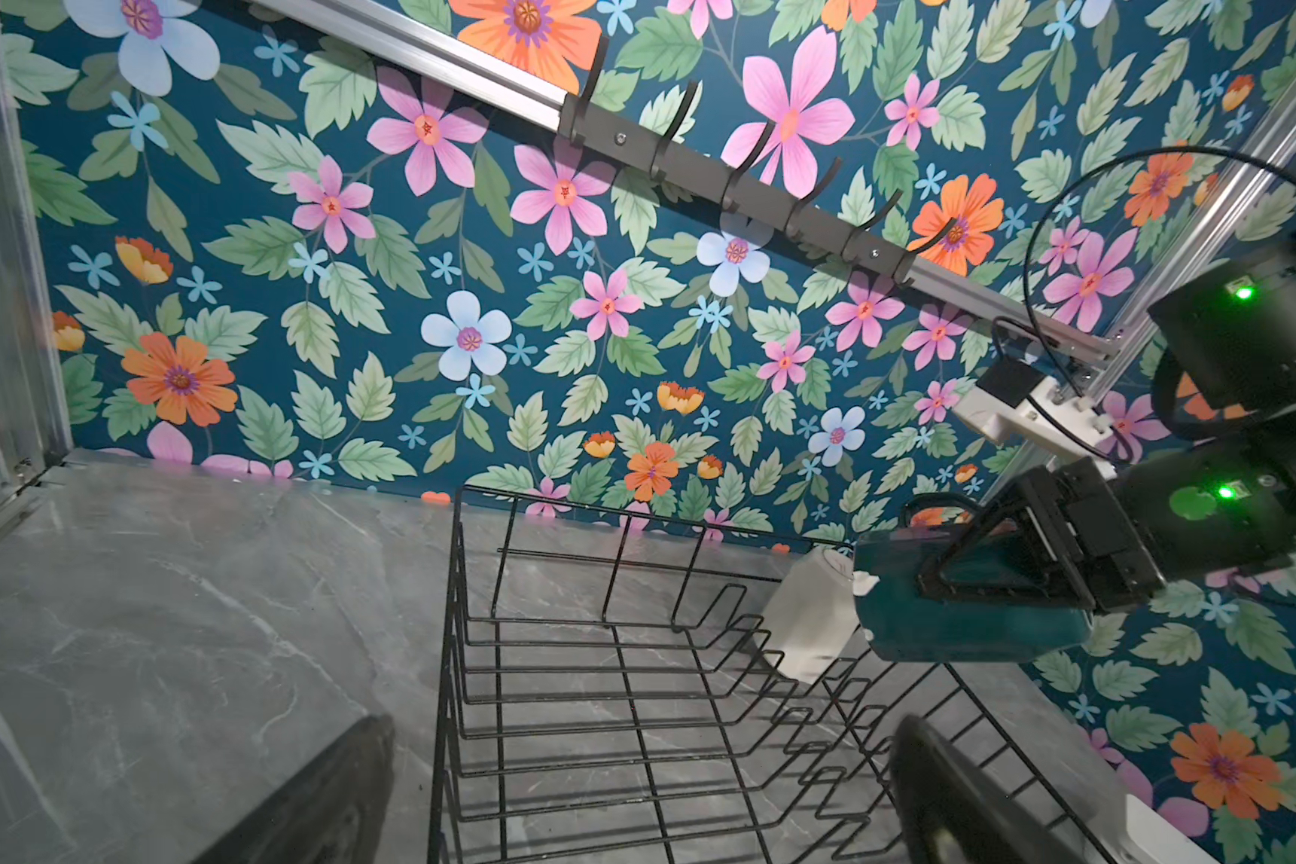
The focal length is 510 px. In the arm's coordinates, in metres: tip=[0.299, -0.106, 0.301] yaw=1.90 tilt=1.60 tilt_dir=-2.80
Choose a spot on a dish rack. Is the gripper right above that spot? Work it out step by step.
Dish rack: pixel (639, 770)
Going straight down, the gripper lands: below the picture
Error right in the picture ≈ 0.102 m
Error up in the picture ≈ 0.204 m
Picture right, in the arm's axes = (cos(yaw), sin(yaw)) = (cos(1.90), sin(1.90)) = (-0.323, 0.946)
Picture up, in the arm's axes = (-sin(yaw), cos(yaw)) = (-0.946, -0.323)
Move = error right * picture right + error up * picture up = 0.102 * (-0.323, 0.946) + 0.204 * (-0.946, -0.323) = (-0.226, 0.031) m
Target = tip + move = (0.299, -0.106) + (-0.226, 0.031) = (0.073, -0.075) m
Length of the move = sqrt((-0.226)^2 + 0.031^2) = 0.228 m
Lined up (within 0.02 m)? 0.228 >= 0.02, so no
